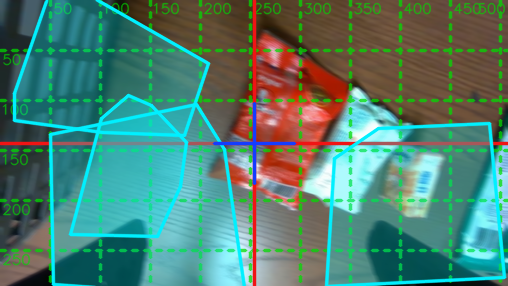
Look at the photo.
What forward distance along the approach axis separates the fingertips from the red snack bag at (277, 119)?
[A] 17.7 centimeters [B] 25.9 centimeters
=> A
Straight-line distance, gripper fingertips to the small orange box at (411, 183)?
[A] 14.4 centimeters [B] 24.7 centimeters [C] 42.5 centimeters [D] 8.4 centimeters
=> B
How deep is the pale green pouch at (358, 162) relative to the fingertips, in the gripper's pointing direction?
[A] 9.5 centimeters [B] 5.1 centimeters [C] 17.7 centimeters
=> C
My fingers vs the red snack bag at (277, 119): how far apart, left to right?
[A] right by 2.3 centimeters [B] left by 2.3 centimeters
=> A
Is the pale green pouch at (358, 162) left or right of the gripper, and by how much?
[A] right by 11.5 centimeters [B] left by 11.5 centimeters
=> A
